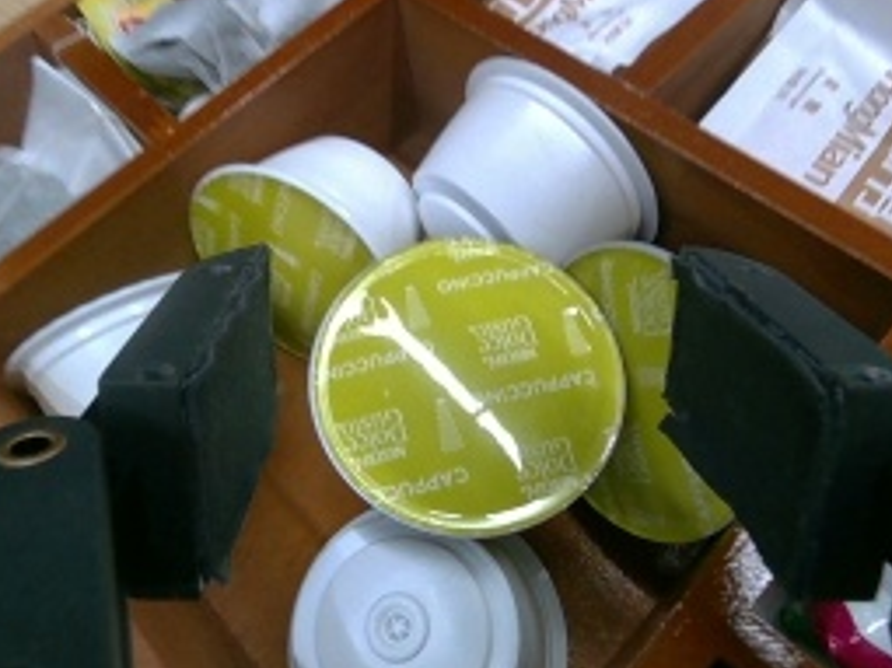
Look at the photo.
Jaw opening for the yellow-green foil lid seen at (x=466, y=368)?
5.1 centimetres.
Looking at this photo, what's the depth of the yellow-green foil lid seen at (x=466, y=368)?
12.7 centimetres.
